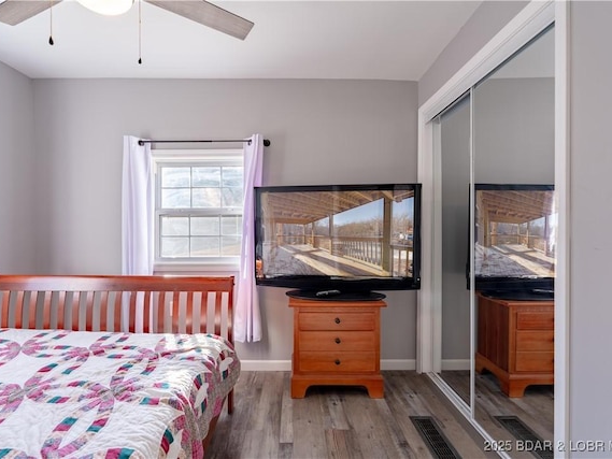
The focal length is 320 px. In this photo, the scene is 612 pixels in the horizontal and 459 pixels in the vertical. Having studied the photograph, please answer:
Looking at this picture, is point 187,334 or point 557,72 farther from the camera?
point 187,334

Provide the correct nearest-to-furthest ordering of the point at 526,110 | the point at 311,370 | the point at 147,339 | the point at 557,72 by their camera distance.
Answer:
the point at 557,72 → the point at 526,110 → the point at 147,339 → the point at 311,370

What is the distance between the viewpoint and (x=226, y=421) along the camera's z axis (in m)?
2.07

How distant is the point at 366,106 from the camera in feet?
9.43

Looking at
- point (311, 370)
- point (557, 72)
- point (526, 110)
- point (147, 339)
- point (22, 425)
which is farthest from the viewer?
point (311, 370)

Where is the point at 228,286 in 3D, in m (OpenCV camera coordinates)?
(-0.52, 0.38, 2.12)

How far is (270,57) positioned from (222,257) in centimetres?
172

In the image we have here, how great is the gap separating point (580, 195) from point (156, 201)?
9.64 feet

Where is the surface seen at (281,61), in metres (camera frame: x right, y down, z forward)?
(-0.20, -1.33, 2.54)

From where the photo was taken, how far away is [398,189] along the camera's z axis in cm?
248

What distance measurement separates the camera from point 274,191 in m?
2.56

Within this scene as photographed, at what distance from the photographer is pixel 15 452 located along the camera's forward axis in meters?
0.90

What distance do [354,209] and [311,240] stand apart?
0.42 metres

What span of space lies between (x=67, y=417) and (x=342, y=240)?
6.28 ft

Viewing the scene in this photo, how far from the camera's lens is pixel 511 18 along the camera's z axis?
161 centimetres

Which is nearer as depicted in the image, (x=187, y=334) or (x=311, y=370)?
(x=187, y=334)

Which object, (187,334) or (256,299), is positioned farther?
(256,299)

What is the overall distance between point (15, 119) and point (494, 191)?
12.1 ft

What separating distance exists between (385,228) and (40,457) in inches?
87.8

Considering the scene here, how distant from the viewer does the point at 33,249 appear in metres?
2.79

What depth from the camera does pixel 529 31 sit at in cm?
152

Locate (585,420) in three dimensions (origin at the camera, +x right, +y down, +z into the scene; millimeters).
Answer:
(998, 685, 1184)

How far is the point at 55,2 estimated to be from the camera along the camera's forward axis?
1338mm
